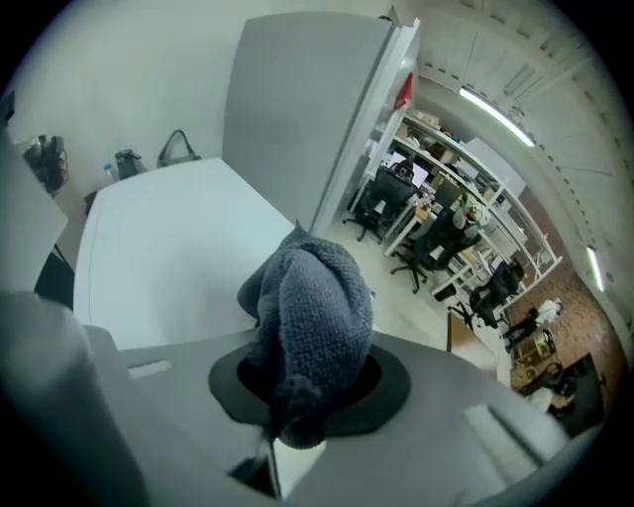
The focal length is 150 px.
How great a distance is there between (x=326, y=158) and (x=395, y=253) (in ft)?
6.258

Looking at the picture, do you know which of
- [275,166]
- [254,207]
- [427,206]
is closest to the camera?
[254,207]

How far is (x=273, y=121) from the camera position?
386 millimetres

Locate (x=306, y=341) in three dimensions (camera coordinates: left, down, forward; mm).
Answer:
(4, 36, 55)

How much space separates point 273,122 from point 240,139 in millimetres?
182

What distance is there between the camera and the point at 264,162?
0.493 meters

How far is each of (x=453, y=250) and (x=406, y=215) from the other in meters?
0.861

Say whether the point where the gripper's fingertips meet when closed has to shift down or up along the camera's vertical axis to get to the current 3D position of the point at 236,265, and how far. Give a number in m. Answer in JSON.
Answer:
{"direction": "up", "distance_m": 0.038}

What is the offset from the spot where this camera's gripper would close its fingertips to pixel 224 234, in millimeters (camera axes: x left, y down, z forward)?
(101, -73, 54)

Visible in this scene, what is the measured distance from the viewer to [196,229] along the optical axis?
0.152m

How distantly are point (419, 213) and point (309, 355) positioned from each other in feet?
6.505

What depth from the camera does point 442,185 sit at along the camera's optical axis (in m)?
1.605

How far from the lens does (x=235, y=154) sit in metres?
0.522

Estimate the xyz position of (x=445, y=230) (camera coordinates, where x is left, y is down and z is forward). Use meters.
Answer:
(-1.291, -0.210, 1.211)

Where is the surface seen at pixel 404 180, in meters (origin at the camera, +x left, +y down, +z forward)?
(-0.960, -0.762, 1.389)

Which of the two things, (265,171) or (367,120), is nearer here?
(367,120)

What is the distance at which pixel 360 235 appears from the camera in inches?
80.96

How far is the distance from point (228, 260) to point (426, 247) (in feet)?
6.001

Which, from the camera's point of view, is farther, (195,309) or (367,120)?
(367,120)

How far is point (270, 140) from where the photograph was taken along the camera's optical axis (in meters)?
0.430

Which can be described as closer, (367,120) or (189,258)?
(189,258)

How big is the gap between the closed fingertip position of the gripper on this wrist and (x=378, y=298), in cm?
161.7

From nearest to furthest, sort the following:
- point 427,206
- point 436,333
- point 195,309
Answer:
point 195,309
point 436,333
point 427,206

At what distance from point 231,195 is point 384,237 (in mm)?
2240

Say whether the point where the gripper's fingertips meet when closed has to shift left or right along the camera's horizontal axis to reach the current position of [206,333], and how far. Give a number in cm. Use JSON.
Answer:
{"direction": "left", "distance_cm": 7.8}

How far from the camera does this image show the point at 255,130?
1.402 feet

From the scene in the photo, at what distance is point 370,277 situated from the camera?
1.638 meters
